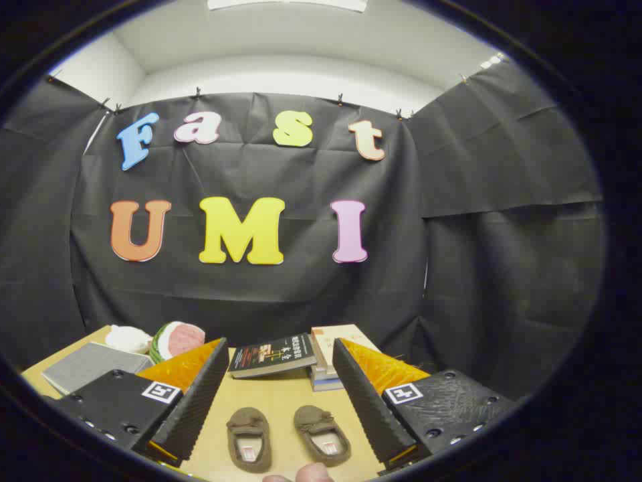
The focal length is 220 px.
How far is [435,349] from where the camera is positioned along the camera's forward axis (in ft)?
2.702

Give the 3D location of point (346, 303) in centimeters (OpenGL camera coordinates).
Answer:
(12.2, -32.0, -93.2)

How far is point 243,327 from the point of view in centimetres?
79.1

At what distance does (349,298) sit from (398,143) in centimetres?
99.7

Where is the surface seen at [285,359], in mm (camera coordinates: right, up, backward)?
(-86, -371, -501)

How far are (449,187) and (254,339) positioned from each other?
1.200 meters

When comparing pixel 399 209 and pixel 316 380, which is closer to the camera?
pixel 316 380

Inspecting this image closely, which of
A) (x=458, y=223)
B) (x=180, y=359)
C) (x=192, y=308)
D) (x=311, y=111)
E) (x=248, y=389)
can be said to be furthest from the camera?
(x=311, y=111)

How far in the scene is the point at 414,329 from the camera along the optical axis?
989 mm

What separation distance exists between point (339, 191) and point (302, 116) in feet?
1.669

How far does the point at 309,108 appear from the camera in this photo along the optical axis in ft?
3.123

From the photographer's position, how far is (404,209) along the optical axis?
40.17 inches

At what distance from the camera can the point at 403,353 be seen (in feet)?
3.173

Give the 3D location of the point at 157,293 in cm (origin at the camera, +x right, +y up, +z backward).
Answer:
(-69.0, -26.1, -70.0)

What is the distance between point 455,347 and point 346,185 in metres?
1.017

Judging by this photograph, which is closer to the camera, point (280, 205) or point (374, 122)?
point (280, 205)

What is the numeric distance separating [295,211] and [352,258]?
1.123 ft

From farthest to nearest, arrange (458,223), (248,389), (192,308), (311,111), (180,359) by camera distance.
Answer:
(311,111), (458,223), (192,308), (248,389), (180,359)

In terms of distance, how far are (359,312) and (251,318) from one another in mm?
487

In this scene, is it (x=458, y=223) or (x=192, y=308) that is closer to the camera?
(x=192, y=308)

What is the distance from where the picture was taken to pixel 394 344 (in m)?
0.966

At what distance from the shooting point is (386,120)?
3.550ft

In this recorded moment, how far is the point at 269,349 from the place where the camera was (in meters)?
0.572
